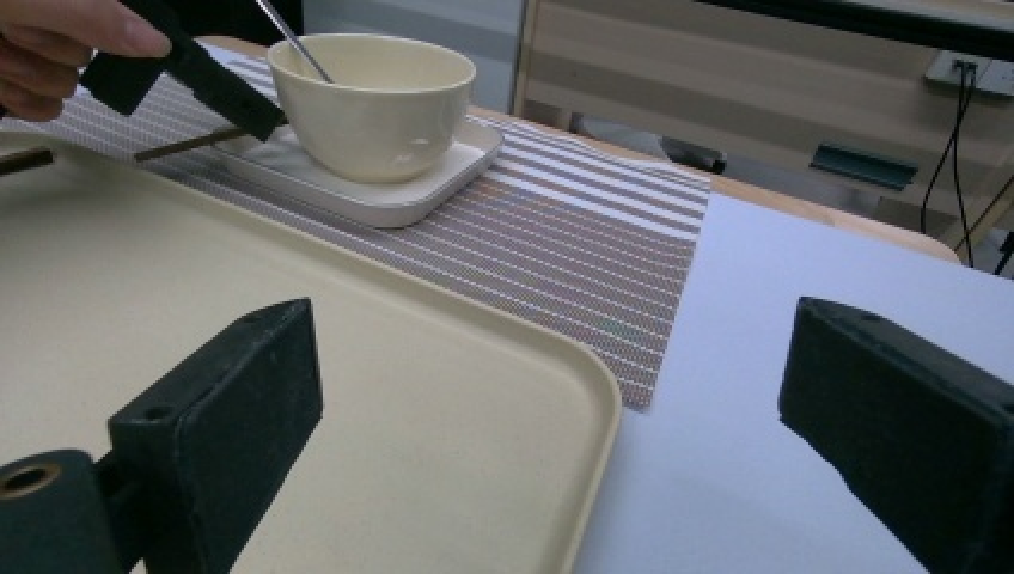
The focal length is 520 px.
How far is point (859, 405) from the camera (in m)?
0.077
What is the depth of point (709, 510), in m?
0.173
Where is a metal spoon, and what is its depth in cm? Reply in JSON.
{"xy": [285, 29], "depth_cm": 32.0}
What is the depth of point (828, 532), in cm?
17.2
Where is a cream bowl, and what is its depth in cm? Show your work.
Location: (374, 123)
Edges: (283, 108), (465, 108)
Span in pixels = 465 - 283 = 182 px
Physical span ≈ 10.1 cm
Depth = focal length × physical span / span in pixels = 520 × 10.1 / 182 = 28.9 cm
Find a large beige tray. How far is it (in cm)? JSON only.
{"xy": [441, 484], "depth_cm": 16.5}
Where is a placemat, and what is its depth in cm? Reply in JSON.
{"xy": [560, 242], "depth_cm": 29.9}
